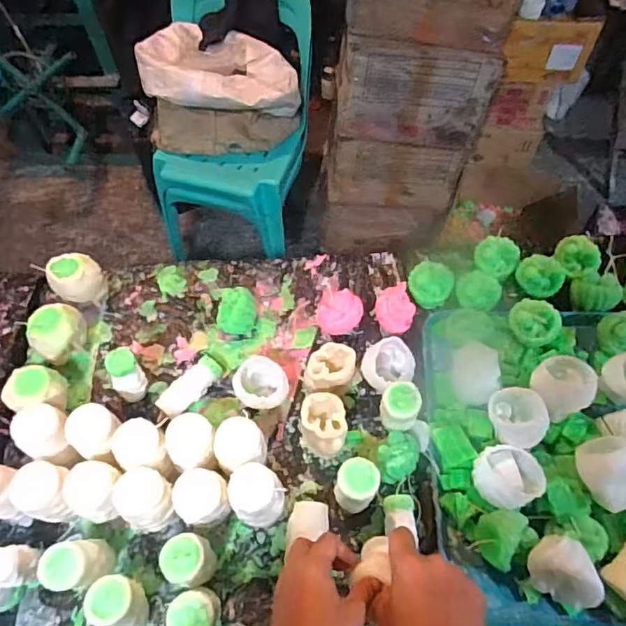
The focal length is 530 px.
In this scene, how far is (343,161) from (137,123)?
2.118 feet

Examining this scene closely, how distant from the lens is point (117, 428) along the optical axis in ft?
2.173

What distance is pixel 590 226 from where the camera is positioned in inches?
55.09

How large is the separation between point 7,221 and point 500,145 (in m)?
1.588

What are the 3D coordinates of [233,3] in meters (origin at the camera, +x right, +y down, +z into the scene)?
(-0.194, -0.749, 1.276)

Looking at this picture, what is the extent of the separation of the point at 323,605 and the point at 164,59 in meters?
1.255

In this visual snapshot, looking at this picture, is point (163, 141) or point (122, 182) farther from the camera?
point (122, 182)

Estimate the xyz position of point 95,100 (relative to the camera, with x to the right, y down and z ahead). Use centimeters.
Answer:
(-69.9, -68.4, 169.2)

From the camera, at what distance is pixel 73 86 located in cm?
162.6

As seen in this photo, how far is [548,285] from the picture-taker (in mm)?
822

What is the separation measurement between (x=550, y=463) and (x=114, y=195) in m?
1.615

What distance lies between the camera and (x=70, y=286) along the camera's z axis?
2.646ft

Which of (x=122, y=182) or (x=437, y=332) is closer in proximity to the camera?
(x=437, y=332)

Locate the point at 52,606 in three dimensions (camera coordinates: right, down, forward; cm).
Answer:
(-32.5, 36.6, 65.6)

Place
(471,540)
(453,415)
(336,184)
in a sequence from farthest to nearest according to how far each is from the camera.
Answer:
(336,184), (453,415), (471,540)

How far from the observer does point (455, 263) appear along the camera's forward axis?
88.3cm

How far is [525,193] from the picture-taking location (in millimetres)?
1593

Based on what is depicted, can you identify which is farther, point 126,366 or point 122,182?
point 122,182

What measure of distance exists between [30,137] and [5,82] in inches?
9.12

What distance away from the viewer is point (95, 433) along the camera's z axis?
0.664 m

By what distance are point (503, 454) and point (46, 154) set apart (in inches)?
69.54

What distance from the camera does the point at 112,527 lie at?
0.706 metres

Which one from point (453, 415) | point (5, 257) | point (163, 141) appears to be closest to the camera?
point (453, 415)
